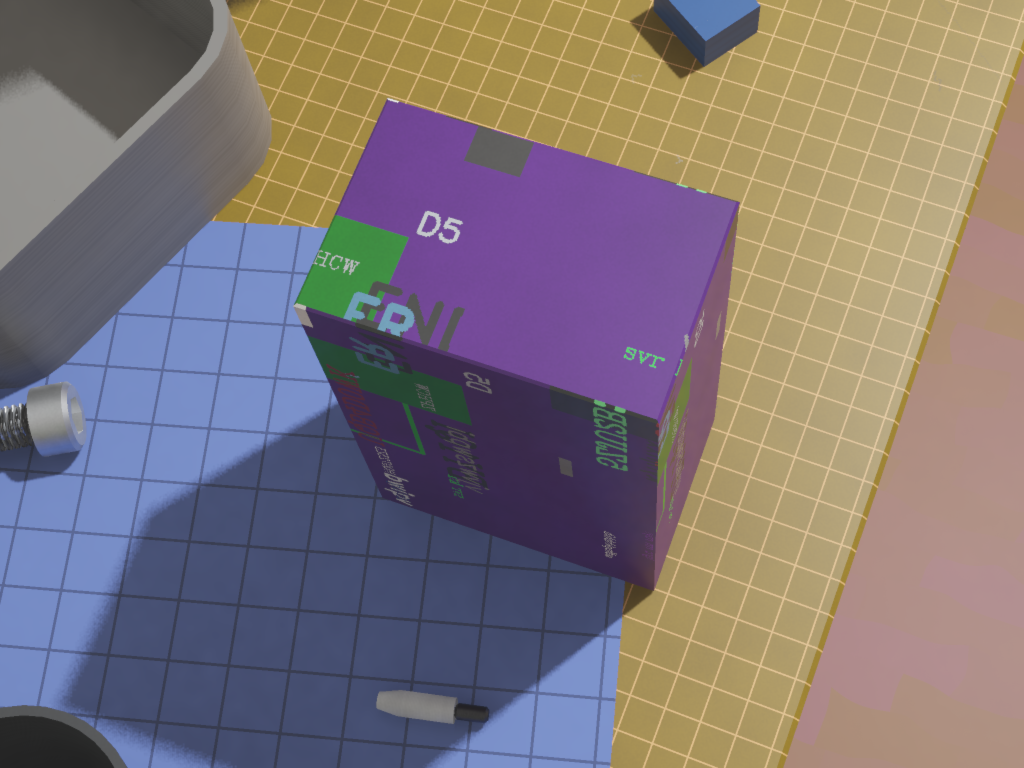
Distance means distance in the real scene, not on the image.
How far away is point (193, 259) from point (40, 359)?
0.220ft

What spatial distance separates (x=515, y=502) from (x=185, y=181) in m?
0.18

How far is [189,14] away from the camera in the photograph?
0.62 metres

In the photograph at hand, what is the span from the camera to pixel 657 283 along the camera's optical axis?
16.94 inches

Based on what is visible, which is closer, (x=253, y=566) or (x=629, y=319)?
(x=629, y=319)

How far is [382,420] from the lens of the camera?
19.73 inches

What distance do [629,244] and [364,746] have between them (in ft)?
0.70

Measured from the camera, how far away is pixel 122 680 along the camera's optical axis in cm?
57.1

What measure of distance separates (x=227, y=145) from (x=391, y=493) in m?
0.14

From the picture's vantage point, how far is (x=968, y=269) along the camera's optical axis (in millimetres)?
1371

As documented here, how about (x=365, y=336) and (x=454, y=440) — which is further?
(x=454, y=440)

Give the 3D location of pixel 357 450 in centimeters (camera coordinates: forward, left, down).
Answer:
(59.5, 5.4, 2.3)

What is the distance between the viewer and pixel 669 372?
0.42m

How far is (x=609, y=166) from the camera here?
1.455 ft

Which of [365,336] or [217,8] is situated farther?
[217,8]

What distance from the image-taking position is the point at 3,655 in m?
0.58

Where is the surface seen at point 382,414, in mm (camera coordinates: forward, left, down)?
(495, 38, 9)
